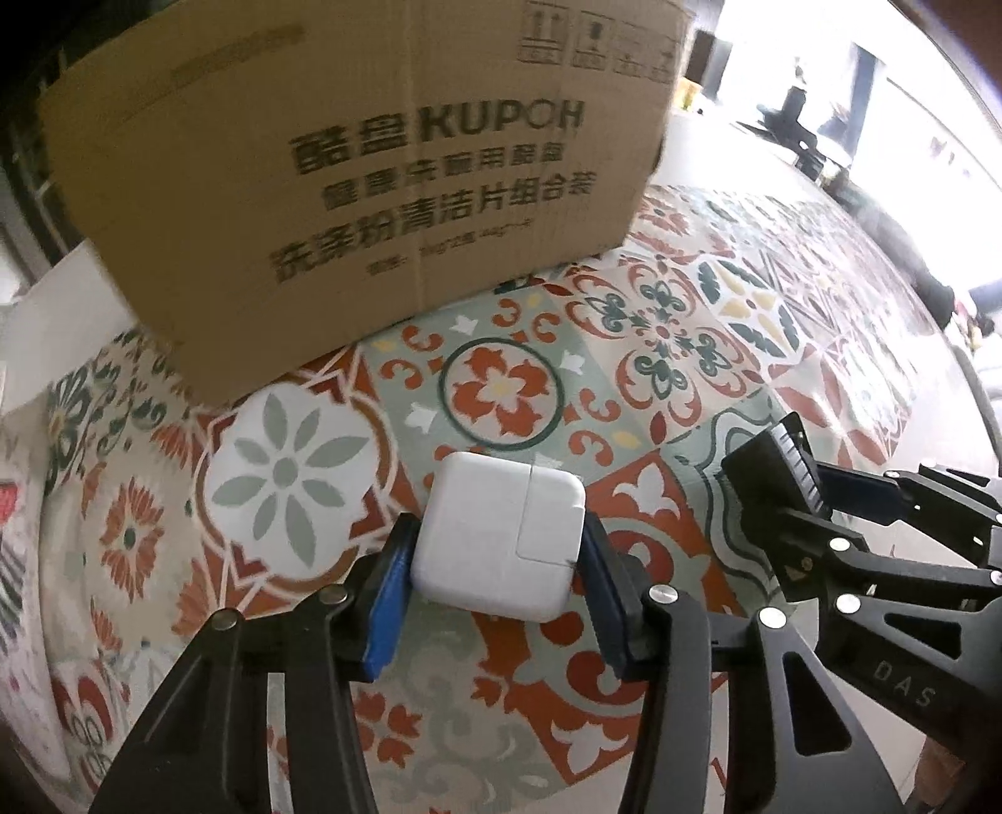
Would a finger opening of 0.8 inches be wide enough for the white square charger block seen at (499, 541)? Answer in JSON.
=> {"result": false}
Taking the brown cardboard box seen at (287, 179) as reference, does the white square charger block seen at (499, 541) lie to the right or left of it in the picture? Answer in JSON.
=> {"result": "right"}
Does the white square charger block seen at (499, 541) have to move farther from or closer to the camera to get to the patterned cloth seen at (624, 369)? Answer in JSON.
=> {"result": "farther"}
